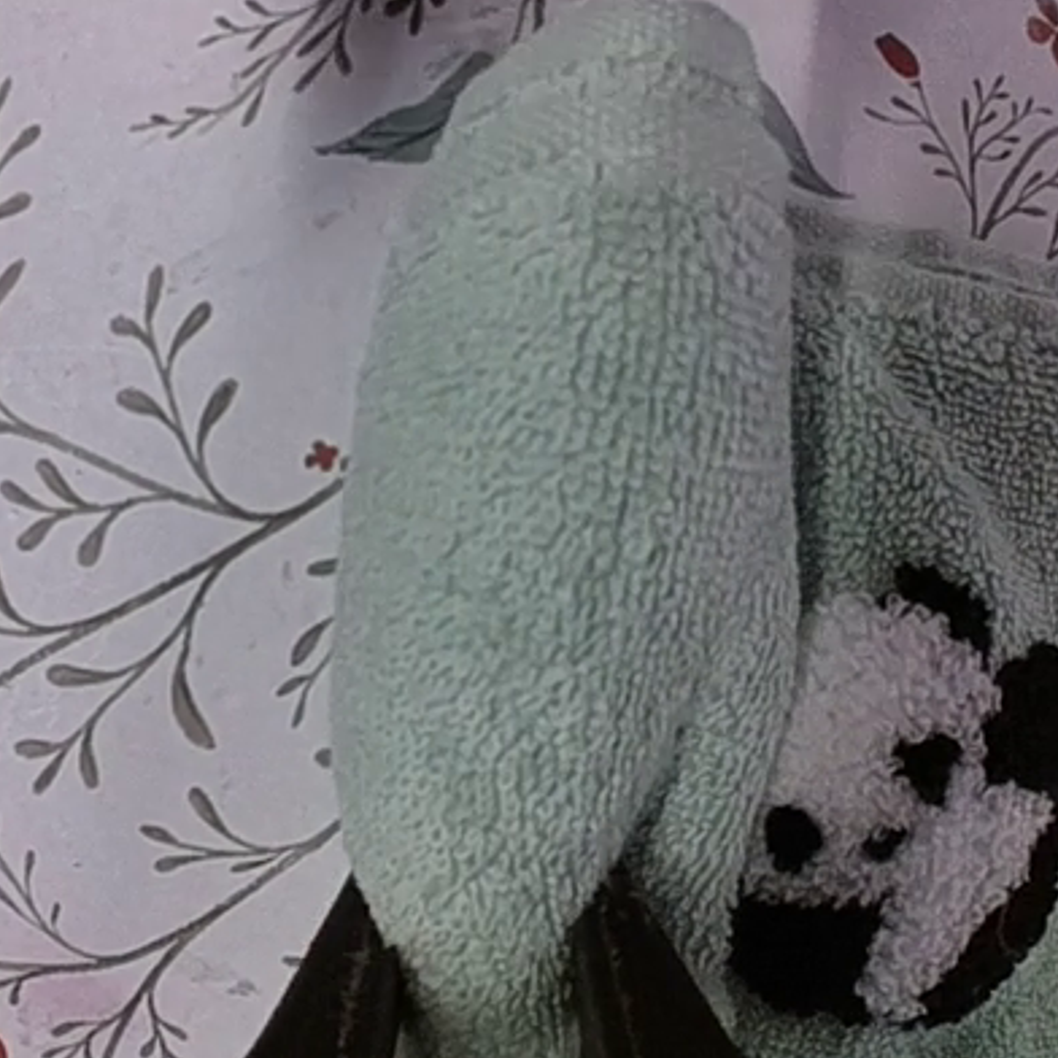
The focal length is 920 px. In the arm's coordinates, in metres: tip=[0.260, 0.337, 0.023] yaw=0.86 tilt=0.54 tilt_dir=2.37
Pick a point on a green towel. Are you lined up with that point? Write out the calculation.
Green towel: pixel (643, 724)
Going straight down, the gripper lands at: (489, 893)
Error right in the picture ≈ 0.013 m
Error up in the picture ≈ 0.025 m
Picture right, in the arm's axes = (cos(yaw), sin(yaw)) = (cos(0.86), sin(0.86)) = (0.652, 0.758)
Picture up, in the arm's axes = (-sin(yaw), cos(yaw)) = (-0.758, 0.652)
Move = error right × picture right + error up × picture up = 0.013 × (0.652, 0.758) + 0.025 × (-0.758, 0.652) = (-0.010, 0.026) m
New position = tip + move = (0.260, 0.337) + (-0.010, 0.026) = (0.250, 0.363) m
Distance to move = √((-0.010)² + 0.026²) = 0.028 m
Lined up (within 0.02 m)? 0.028 ≥ 0.02, so no
